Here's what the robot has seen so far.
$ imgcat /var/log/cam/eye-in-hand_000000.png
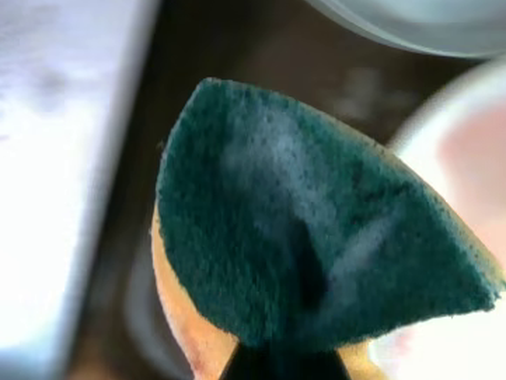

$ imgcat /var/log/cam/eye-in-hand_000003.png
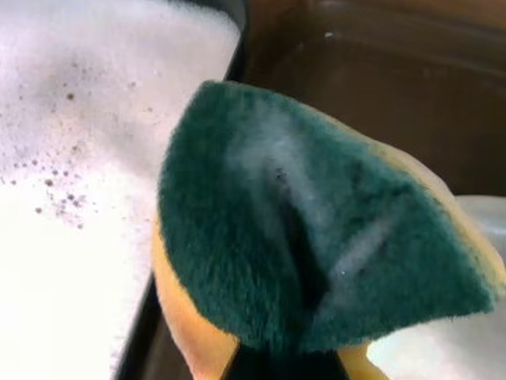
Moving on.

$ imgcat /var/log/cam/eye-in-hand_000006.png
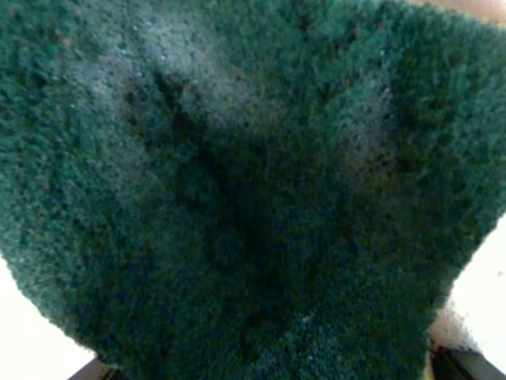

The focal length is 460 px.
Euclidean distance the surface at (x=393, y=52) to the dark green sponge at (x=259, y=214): 1.4 inches
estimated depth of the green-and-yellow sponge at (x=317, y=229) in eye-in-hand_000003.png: 3.2 inches
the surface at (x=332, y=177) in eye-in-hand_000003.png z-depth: 3.1 inches
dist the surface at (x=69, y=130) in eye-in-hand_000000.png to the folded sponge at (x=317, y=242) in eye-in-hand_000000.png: 5.7 inches
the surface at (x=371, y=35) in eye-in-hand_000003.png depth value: 9.2 inches
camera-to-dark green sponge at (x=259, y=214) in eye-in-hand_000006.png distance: 3.3 inches
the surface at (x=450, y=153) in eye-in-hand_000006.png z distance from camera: 2.8 inches
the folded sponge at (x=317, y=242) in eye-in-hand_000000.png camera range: 3.0 inches
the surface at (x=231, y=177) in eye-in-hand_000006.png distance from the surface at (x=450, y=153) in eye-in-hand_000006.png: 1.5 inches
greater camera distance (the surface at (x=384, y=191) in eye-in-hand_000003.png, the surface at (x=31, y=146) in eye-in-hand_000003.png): The surface at (x=31, y=146) in eye-in-hand_000003.png
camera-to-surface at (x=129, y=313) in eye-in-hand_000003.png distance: 7.9 inches
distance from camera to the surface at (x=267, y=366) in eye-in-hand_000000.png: 2.9 inches
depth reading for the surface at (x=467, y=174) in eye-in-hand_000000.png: 7.4 inches
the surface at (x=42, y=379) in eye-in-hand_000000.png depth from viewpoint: 7.4 inches
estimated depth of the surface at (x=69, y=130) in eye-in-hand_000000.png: 7.4 inches
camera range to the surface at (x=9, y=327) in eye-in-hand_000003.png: 8.1 inches
